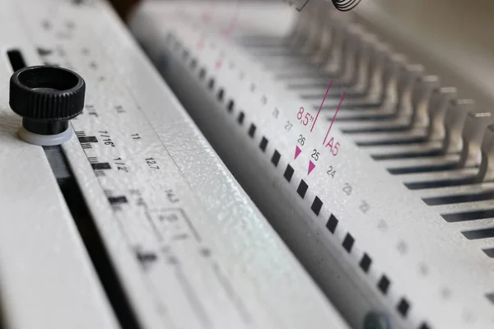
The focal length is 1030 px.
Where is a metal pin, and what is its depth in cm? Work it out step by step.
Pixel: (473, 137)
Endpoints: (465, 166), (481, 112)
Size in pixels = √((481 - 465)² + (166 - 112)²) = 56 px
Real size ≈ 2.0 cm
Distance from the camera = focal length · real size / size in pixels = 1030 · 2.0 / 56 = 36.8 cm
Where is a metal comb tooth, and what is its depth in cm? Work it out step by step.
Pixel: (376, 67)
Endpoints: (373, 94), (379, 41)
Size in pixels = √((379 - 373)² + (94 - 41)²) = 53 px
Real size ≈ 2.1 cm
Distance from the camera = focal length · real size / size in pixels = 1030 · 2.1 / 53 = 40.8 cm
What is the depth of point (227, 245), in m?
0.290
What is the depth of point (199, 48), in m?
0.413
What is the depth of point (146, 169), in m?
0.313
